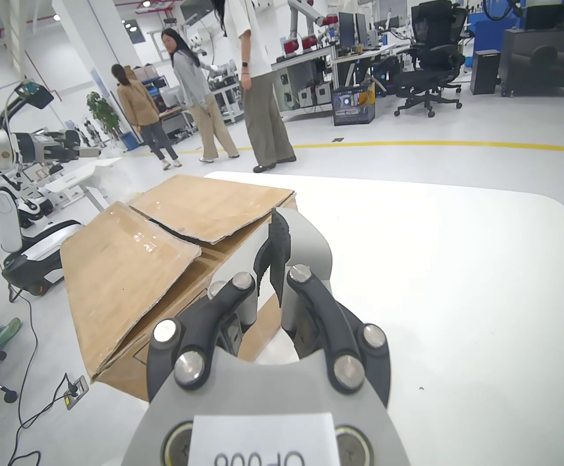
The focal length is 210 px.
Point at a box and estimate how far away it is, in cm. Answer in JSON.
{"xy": [146, 257], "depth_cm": 21.4}
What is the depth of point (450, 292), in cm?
26.6
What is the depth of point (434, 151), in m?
1.673
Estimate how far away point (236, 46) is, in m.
1.482
